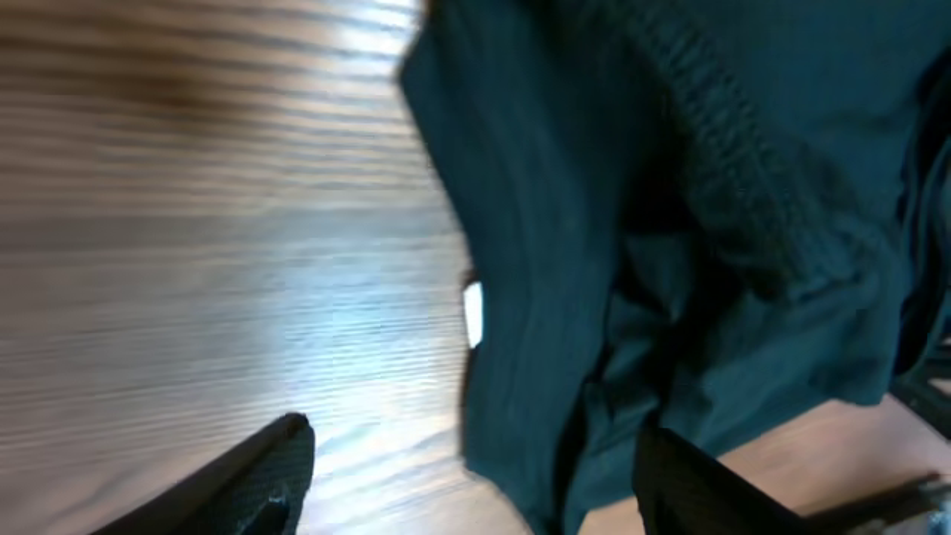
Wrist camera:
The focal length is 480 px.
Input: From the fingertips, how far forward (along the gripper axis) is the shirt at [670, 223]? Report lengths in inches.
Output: ~4.2 inches
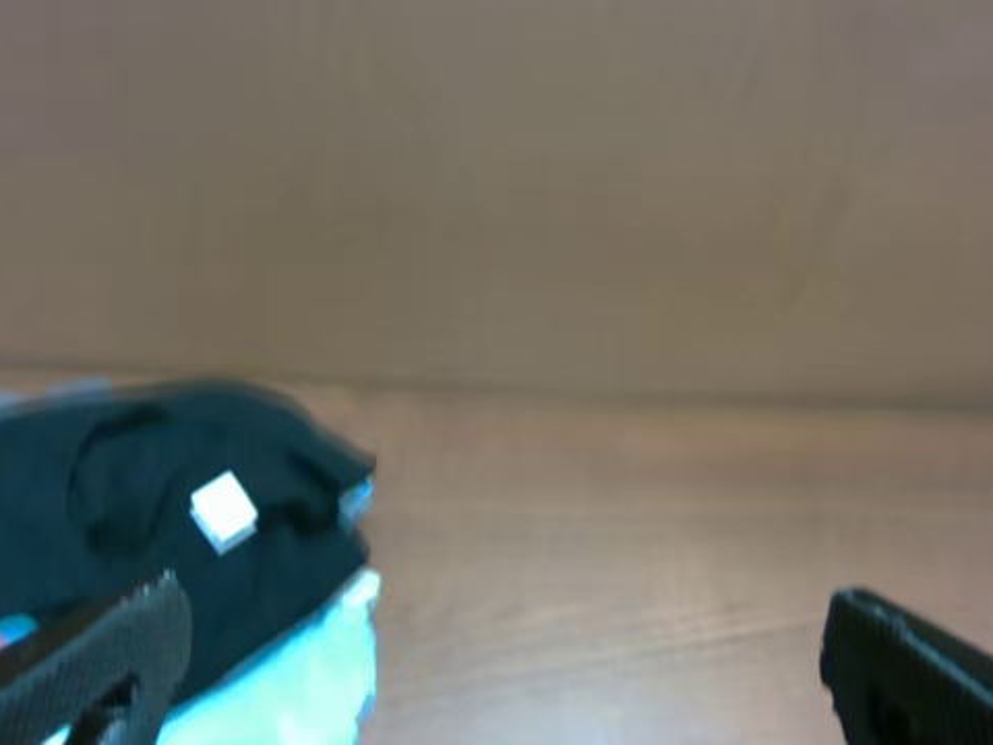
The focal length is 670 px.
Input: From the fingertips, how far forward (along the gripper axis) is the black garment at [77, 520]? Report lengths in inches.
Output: ~8.3 inches
